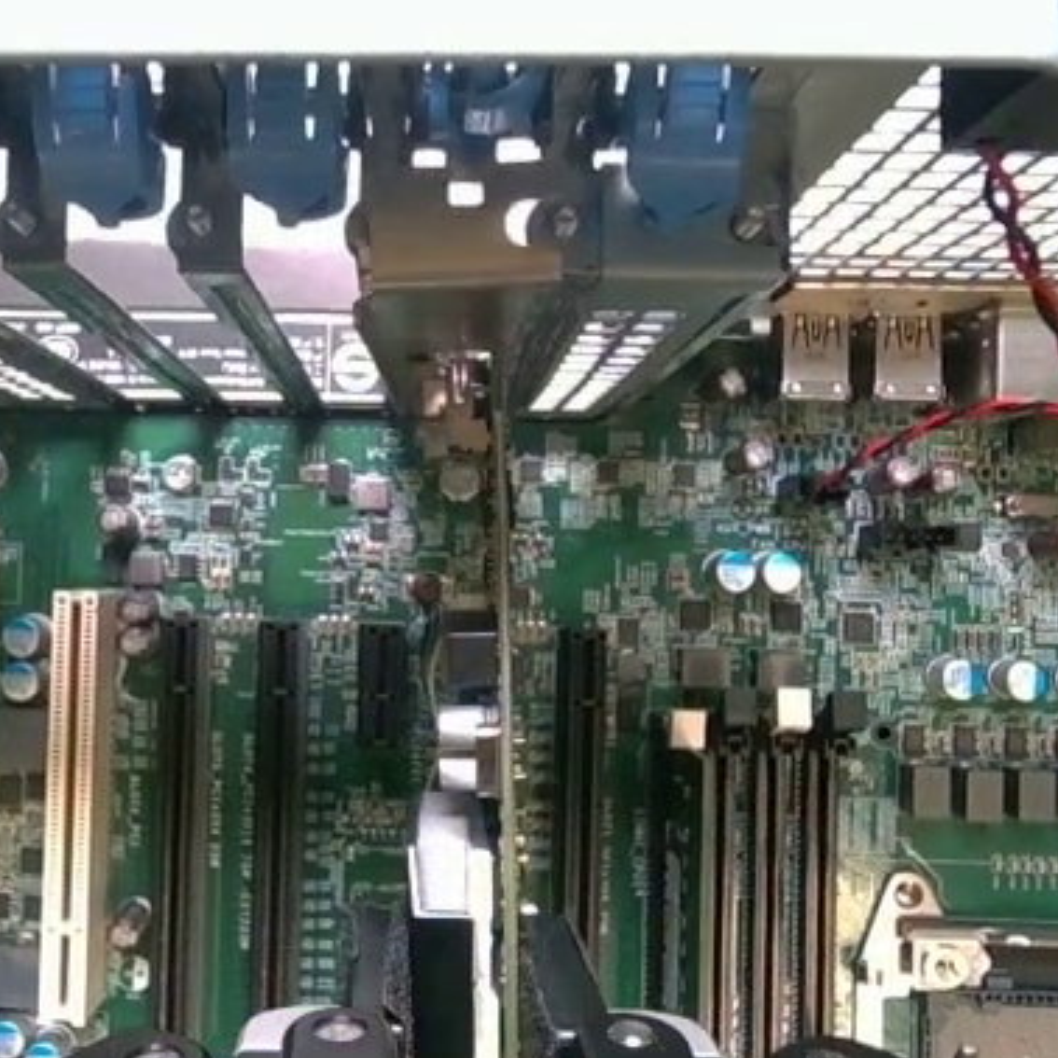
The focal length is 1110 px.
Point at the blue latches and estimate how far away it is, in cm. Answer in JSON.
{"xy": [82, 138], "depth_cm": 11.2}
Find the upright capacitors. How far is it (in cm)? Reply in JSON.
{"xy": [26, 642], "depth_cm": 22.7}
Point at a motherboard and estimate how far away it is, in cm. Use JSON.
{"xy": [267, 502], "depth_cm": 23.2}
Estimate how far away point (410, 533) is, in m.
0.231
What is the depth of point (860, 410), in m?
0.227
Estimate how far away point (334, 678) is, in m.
0.230
